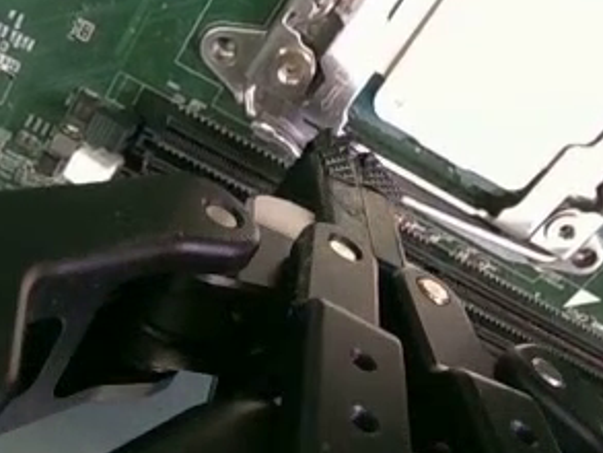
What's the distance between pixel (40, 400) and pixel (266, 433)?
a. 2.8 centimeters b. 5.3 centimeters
a
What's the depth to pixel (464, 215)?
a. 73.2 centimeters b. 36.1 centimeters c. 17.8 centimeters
c
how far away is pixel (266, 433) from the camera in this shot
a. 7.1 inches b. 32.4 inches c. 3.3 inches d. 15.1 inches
c
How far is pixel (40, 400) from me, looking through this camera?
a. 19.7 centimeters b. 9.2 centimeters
b
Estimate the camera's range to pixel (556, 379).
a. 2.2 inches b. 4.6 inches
b
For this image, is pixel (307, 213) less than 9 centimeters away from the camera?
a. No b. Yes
a
